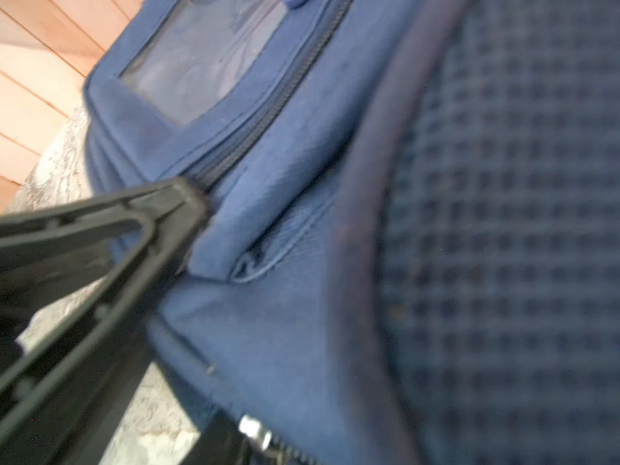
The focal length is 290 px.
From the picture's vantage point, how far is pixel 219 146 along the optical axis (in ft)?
0.31

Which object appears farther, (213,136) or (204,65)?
(204,65)

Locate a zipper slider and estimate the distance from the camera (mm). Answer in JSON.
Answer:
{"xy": [255, 432], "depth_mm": 69}

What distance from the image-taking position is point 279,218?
0.240 feet

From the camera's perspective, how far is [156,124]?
0.412 feet

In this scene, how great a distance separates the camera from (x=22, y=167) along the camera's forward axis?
1.395 ft

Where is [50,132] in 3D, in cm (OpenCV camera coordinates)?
(-38.8, -14.2, 44.1)

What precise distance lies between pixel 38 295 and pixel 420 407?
0.10 meters

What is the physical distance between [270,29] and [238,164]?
0.192 feet

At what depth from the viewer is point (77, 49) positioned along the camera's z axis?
0.46 meters

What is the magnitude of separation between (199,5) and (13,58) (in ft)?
1.40

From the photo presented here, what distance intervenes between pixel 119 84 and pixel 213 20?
0.06 m

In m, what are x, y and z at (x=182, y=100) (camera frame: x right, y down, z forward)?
(-0.056, -0.055, 0.126)

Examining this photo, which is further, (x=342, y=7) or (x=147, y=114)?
(x=147, y=114)

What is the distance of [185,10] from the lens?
0.17 m

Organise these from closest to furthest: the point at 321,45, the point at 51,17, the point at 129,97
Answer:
the point at 321,45 → the point at 129,97 → the point at 51,17

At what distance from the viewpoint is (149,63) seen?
161mm

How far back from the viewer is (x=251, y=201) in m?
0.07
